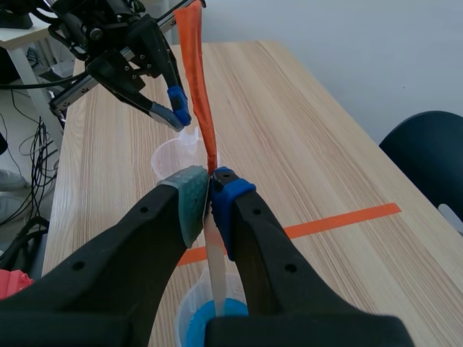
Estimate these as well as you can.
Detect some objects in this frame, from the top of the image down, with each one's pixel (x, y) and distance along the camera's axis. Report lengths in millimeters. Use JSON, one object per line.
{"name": "dark blue chair", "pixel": [427, 147], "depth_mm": 555}
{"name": "clear plastic cup", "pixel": [186, 150], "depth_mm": 425}
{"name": "orange tape strip", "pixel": [199, 254], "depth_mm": 389}
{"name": "clear plastic cup", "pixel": [197, 298], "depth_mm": 287}

